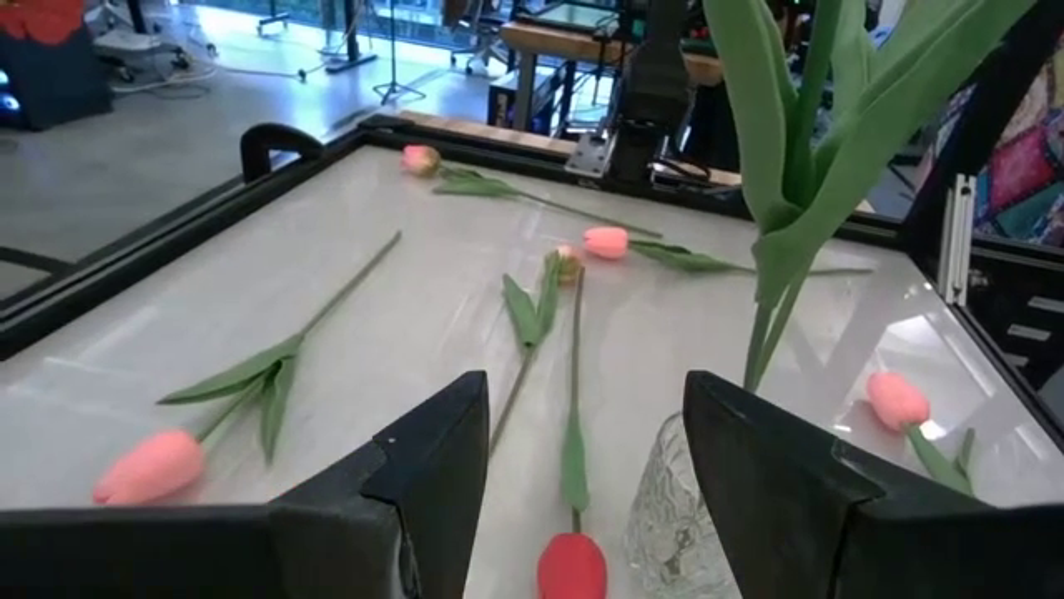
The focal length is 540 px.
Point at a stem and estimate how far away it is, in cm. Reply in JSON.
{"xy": [383, 252], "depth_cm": 49.7}
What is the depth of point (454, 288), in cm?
46.6
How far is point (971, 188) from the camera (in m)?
0.591
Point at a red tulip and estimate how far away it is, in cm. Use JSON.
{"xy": [571, 574], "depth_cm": 24.4}
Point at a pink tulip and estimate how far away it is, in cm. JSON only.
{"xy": [160, 466], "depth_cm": 26.0}
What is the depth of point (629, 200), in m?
0.673
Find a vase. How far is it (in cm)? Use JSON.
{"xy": [674, 549], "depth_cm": 23.8}
